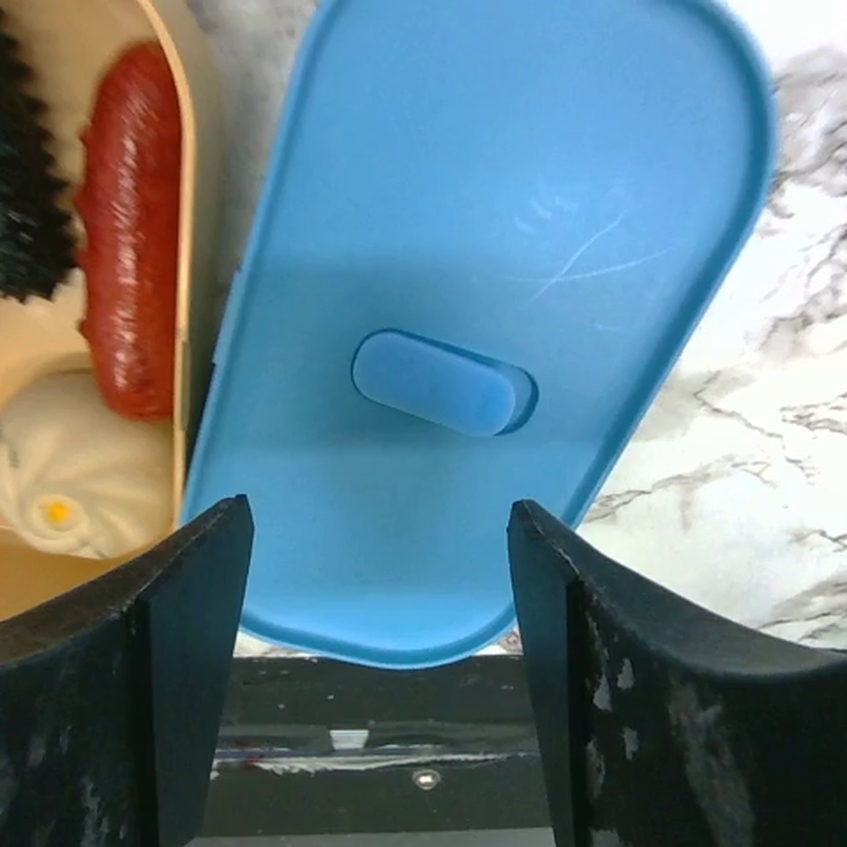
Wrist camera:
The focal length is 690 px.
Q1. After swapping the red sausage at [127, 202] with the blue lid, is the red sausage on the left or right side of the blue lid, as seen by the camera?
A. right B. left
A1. A

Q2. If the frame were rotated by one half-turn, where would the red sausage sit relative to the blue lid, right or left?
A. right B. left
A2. A

